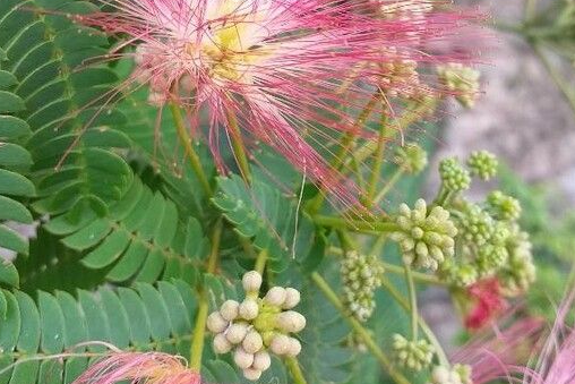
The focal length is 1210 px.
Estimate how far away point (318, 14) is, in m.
0.148
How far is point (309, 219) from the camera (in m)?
0.151
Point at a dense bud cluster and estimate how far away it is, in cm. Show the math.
Position in the image: (257, 326)
Edges: (225, 352), (293, 288)
Apparent size = sqrt((293 - 225)**2 + (352 - 288)**2) = 93 px
Actual size ~ 1.1 cm
Depth = focal length * actual size / apparent size = 1210 * 1.1 / 93 = 14.3 cm
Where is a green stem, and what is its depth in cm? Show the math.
Position in the image: (204, 305)
Edges: (192, 368), (219, 220)
Apparent size = sqrt((219 - 192)**2 + (368 - 220)**2) = 150 px
Actual size ~ 1.7 cm
Depth = focal length * actual size / apparent size = 1210 * 1.7 / 150 = 13.7 cm
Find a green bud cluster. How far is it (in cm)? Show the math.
Position in the image: (490, 245)
Edges: (480, 205), (505, 293)
Apparent size = sqrt((505 - 480)**2 + (293 - 205)**2) = 91 px
Actual size ~ 1.2 cm
Depth = focal length * actual size / apparent size = 1210 * 1.2 / 91 = 16.0 cm
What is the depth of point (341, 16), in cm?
14.8
